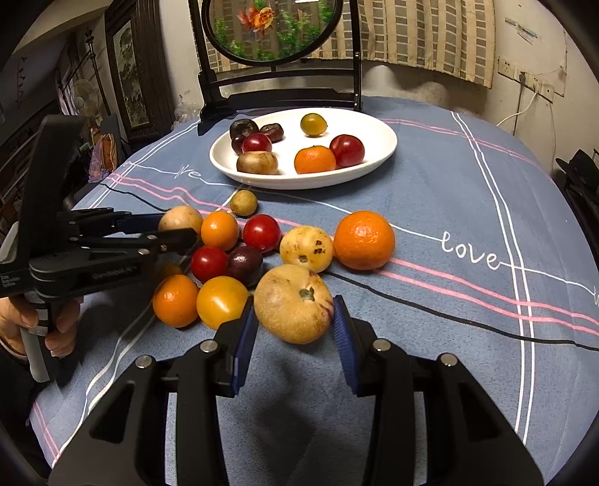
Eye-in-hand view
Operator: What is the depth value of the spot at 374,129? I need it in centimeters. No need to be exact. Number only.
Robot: 30
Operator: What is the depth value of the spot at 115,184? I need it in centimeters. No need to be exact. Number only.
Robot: 33
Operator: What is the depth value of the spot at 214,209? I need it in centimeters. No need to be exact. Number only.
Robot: 24
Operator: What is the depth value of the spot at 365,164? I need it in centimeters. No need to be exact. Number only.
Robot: 21
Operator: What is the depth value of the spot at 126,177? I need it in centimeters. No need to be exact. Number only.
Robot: 34
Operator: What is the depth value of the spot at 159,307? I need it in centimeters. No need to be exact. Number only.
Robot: 14
